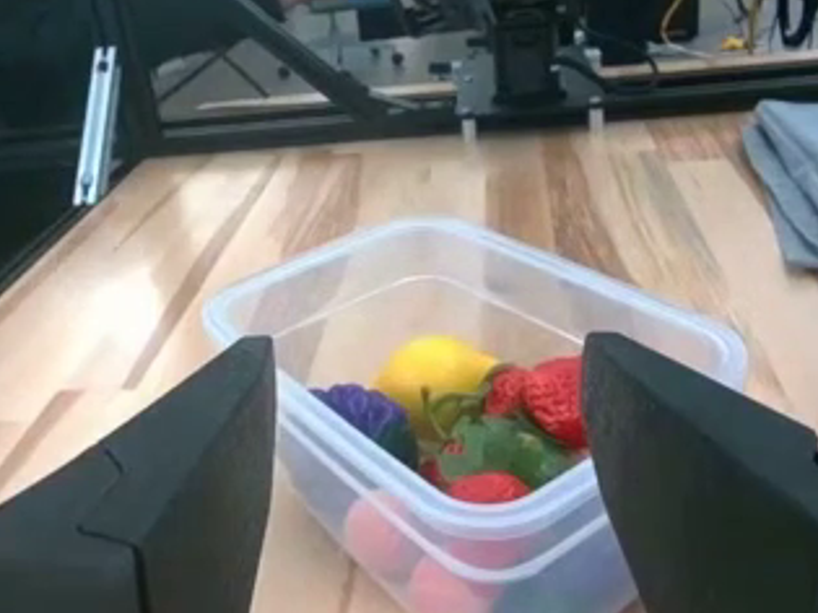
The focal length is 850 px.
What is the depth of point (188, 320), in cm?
50.1
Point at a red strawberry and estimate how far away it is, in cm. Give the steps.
Position in the image: (551, 383)
Edge pixels: (550, 363), (556, 441)
Size in the image = sqrt((556 - 550)^2 + (441 - 363)^2) = 78 px
Actual size: about 2.9 cm
Distance = focal length * actual size / size in the image = 850 * 2.9 / 78 = 31.6 cm
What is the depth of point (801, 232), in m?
0.489
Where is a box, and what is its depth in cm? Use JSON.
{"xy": [414, 279], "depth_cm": 37.6}
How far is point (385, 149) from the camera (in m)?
0.743
